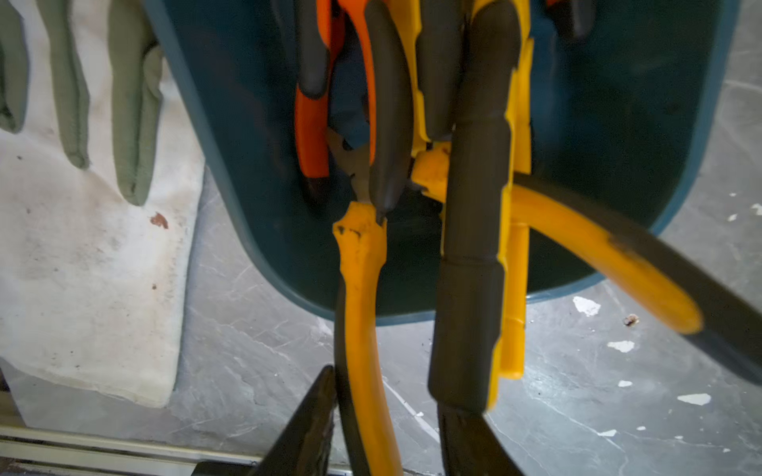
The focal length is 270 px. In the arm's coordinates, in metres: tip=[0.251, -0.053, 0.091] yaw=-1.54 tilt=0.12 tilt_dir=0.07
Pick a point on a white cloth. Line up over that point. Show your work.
White cloth: at (93, 268)
Going straight down, the gripper lands at: (383, 380)
Gap right in the picture ≈ -0.187 m
Gap up in the picture ≈ 0.001 m
Picture right, in the arm's axes = (cos(yaw), sin(yaw)) = (cos(-1.54), sin(-1.54)) = (0.031, -1.000)
Picture up, in the arm's axes = (-sin(yaw), cos(yaw)) = (1.000, 0.031)
Move = gap right * picture right + gap up * picture up = -0.187 * (0.031, -1.000) + 0.001 * (1.000, 0.031) = (-0.005, 0.187) m
Goal = tip + move = (0.251, -0.053) + (-0.005, 0.187) = (0.246, 0.134) m
Distance to move = sqrt((-0.005)^2 + 0.187^2) = 0.187 m
Lined up before moving (within 0.02 m)? 0.187 >= 0.02, so no
